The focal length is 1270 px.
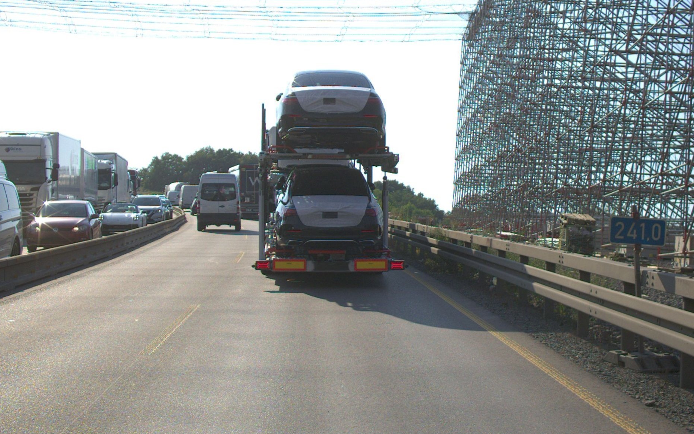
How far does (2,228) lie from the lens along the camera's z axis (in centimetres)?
2313

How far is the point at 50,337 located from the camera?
1358 cm

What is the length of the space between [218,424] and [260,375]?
2.41 metres

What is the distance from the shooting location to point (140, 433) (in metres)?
8.24

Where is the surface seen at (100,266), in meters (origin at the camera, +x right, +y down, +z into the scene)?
(-5.25, 1.05, 27.11)

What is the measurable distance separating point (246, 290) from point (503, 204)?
172 ft

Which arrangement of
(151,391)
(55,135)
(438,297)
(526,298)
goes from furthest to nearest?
(55,135) > (438,297) > (526,298) > (151,391)

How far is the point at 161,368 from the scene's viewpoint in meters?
11.3

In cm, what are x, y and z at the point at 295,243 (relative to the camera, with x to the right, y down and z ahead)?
(-85, 44, 2105)

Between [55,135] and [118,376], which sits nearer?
[118,376]

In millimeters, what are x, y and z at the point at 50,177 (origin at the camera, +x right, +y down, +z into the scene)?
(-10847, -1418, 46481)

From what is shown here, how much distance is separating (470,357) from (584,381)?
1802 mm

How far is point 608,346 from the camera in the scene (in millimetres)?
13439

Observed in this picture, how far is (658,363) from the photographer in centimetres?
1130

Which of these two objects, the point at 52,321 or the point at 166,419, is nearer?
the point at 166,419

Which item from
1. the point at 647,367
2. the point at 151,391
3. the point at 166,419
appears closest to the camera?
the point at 166,419

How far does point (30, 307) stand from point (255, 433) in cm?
971

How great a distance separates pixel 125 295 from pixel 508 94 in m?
55.7

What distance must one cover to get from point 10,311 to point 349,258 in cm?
760

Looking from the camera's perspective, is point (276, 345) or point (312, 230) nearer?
point (276, 345)

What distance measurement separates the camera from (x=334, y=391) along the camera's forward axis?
33.7ft

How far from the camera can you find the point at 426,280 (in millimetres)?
23754

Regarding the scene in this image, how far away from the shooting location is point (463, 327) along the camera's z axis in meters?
15.2
